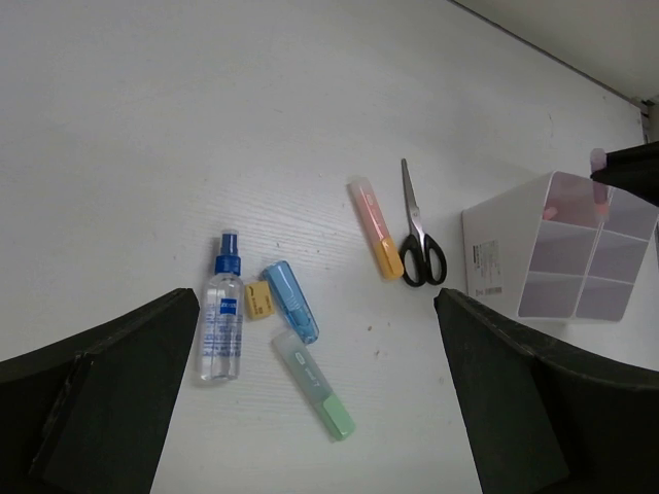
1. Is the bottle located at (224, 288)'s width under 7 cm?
Yes
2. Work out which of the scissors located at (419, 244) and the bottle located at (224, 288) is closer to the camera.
The bottle
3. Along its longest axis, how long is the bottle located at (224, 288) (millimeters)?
128 mm
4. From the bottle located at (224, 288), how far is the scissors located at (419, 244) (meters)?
0.233 m
